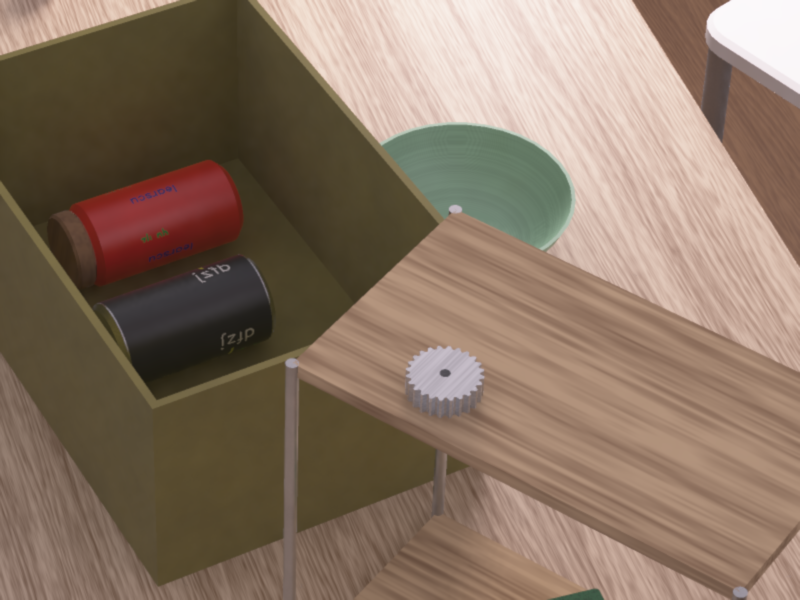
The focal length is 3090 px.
Q1. The gear at 444,382 or pixel 440,463, farther from camera?
A1. pixel 440,463

Q2. Let me know the depth of the jar at 146,225. Report lengths in feet.
A2. around 7.5ft

Q3. distance camera the can at 191,317
Report lengths in feet.
A3. around 7.3ft

Q4. Give an estimate of the distance between pixel 440,463 and pixel 573,443. Report lengths in feet.
A4. around 1.0ft

Q5. Estimate the camera's range to pixel 212,169. Report lengths in feet.
A5. around 7.6ft

Q6. How far off is pixel 311,237 from whoever took this picture in feet?
A6. around 7.7ft

Q7. Between pixel 115,525 and pixel 573,443, which is further from where the shot was taken?
A7. pixel 115,525

Q8. Using depth, how far is the jar at 146,225 from the can at 191,317 in feet?
A8. around 0.3ft

